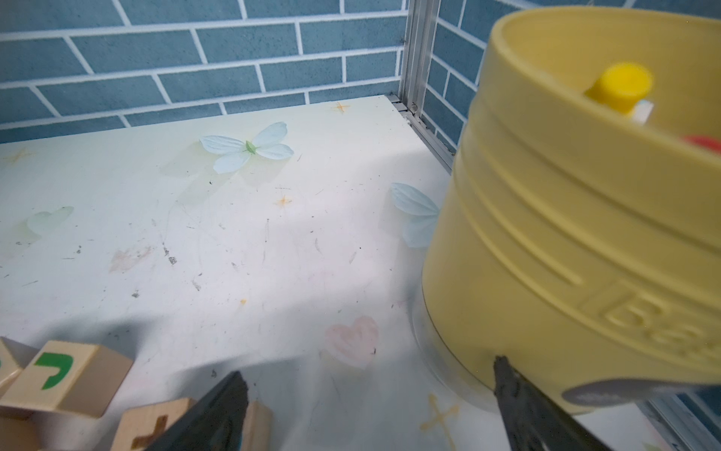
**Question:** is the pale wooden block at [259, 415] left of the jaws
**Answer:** Yes.

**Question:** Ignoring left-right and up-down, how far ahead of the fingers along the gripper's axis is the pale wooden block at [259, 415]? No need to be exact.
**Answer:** 0.01 m.

